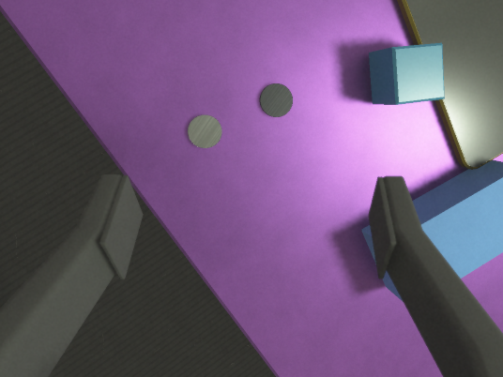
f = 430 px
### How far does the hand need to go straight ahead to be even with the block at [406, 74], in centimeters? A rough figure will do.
Around 11 centimeters.

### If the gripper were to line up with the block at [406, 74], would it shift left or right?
Right.

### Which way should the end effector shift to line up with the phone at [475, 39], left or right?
Right.

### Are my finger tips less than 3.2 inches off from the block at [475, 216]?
No.

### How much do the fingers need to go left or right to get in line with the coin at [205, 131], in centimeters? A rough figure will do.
Left: 4 centimeters.

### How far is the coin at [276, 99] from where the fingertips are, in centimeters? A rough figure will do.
Around 11 centimeters.

